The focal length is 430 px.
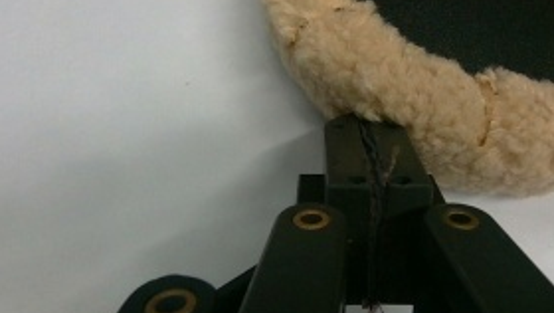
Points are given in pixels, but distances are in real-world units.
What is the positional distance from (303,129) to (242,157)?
0.018 m

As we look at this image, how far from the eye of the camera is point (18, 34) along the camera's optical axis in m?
0.129

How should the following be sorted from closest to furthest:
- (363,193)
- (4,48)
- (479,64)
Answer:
1. (363,193)
2. (479,64)
3. (4,48)

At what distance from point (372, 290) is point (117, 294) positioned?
0.191 ft

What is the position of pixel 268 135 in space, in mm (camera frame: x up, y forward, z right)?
(6, 117, -2)

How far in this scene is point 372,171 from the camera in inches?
3.21

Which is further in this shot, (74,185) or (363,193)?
(74,185)

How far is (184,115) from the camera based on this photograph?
0.120 m

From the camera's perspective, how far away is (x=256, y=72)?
0.125m

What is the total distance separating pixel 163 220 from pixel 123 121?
0.099ft

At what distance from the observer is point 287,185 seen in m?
0.112

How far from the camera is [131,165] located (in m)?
0.114

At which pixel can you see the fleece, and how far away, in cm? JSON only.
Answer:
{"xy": [416, 88], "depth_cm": 9.3}

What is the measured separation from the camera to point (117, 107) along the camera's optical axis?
120 millimetres

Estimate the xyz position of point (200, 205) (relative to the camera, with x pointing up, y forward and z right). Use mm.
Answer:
(-12, 110, -19)

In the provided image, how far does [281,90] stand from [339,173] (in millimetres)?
49

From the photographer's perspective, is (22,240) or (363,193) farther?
(22,240)

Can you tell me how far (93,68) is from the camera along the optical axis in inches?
4.93
